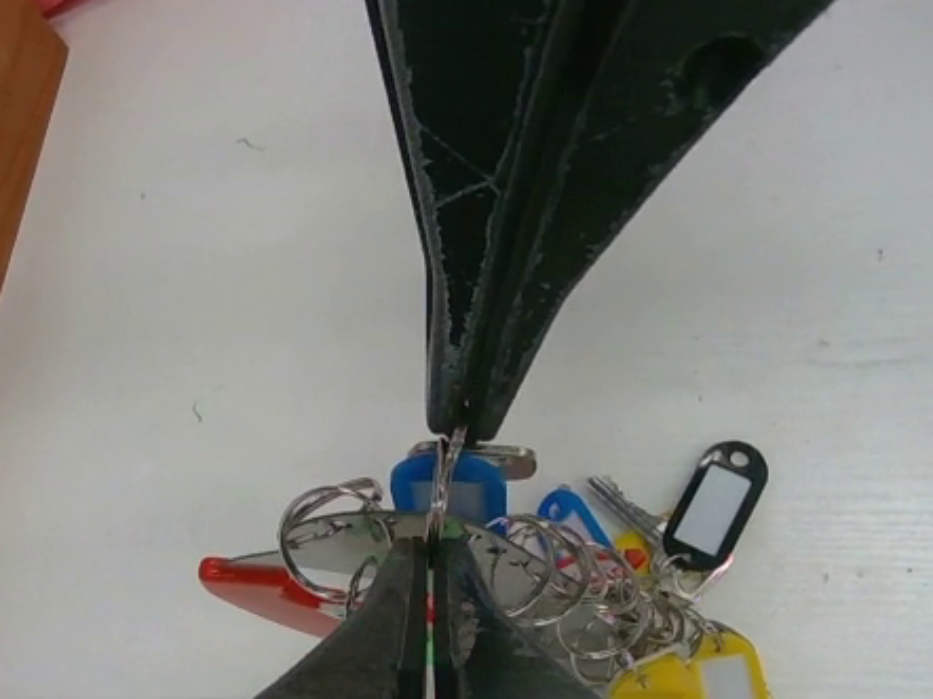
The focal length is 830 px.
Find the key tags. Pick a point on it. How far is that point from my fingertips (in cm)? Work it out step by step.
Where the fingertips would meet: pixel (430, 555), depth ≈ 14.9 cm
Key tags: pixel (710, 509), depth ≈ 26.7 cm
Forward = object depth - fingertip depth = 26.7 - 14.9 = 11.8 cm
Right of the fingertips ≈ 8.9 cm
Down from the fingertips ≈ 0.1 cm
Straight-line distance = √(forward² + right² + down²) = √(11.8² + 8.9² + 0.1²) = 14.8 cm
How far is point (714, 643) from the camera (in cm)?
24.8
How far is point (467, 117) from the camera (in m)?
0.088
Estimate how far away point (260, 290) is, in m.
0.354
